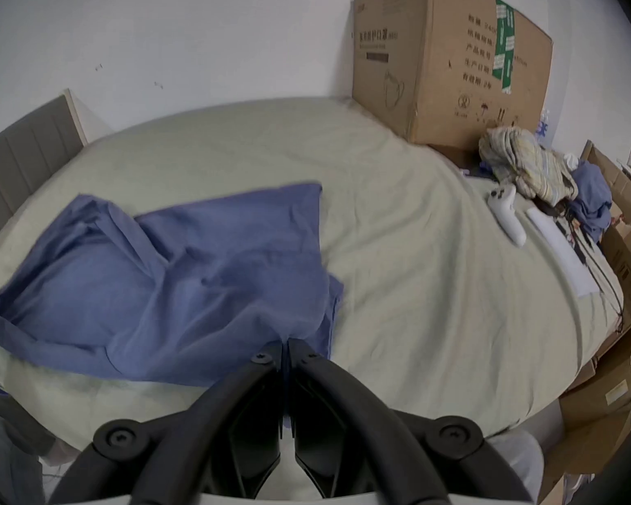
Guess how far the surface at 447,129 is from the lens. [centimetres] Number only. 53
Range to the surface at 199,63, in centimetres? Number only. 74
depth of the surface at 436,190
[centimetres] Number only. 47
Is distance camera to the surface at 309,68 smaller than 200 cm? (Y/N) Y
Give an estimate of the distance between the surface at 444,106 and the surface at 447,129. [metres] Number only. 0.07
